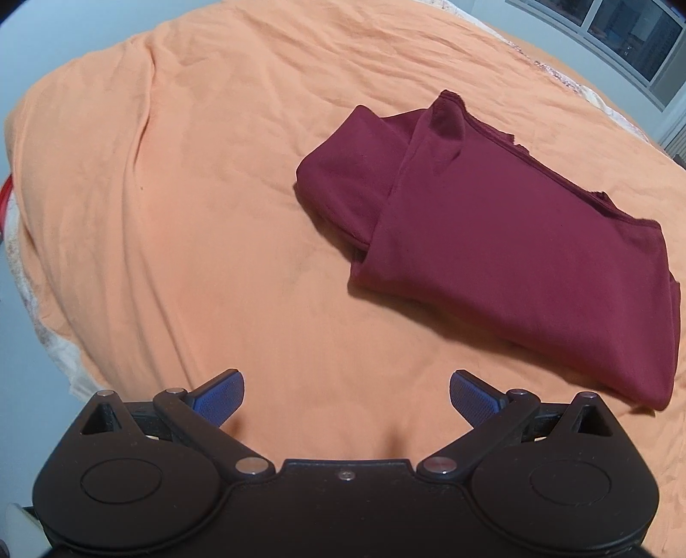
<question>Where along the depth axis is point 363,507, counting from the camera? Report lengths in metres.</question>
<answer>about 0.051 metres</answer>
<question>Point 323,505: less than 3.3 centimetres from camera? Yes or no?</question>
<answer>no</answer>
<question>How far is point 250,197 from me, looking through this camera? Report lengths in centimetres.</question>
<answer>about 27.0 centimetres</answer>
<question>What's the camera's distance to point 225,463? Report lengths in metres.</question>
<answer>about 0.062 metres</answer>
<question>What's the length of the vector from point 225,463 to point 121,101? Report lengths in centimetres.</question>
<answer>about 47.9 centimetres</answer>
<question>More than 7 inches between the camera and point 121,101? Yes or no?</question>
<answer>yes</answer>
